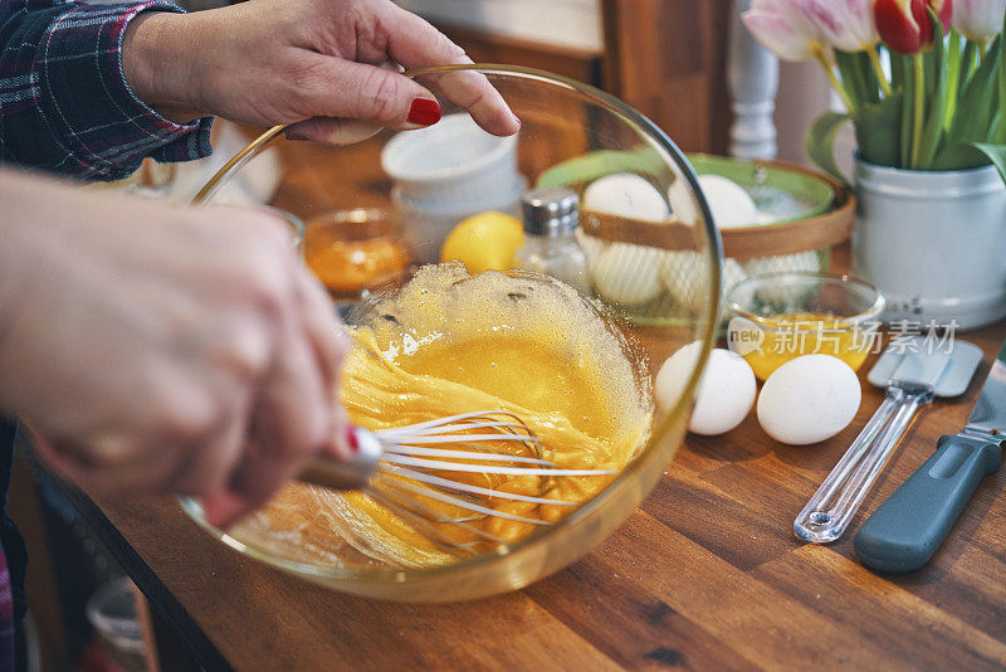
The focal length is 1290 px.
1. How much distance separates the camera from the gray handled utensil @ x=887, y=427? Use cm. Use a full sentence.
The distance between the lens and the gray handled utensil @ x=887, y=427 is 73.8 centimetres.
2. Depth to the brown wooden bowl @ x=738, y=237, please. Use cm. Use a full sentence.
The brown wooden bowl @ x=738, y=237 sits 83.3 centimetres from the camera.
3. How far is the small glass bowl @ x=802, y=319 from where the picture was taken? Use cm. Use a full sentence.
Along the camera's viewing axis, the small glass bowl @ x=802, y=319 is 82.4 centimetres out.
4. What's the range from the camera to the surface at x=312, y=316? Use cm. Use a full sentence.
By my estimate, the surface at x=312, y=316 is 46.7 centimetres from the camera.
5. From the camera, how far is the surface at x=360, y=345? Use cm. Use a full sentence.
From where the picture was taken, the surface at x=360, y=345 is about 73.2 centimetres away.
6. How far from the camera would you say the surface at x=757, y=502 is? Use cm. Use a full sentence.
The camera is separated from the surface at x=757, y=502 by 69.9 centimetres.
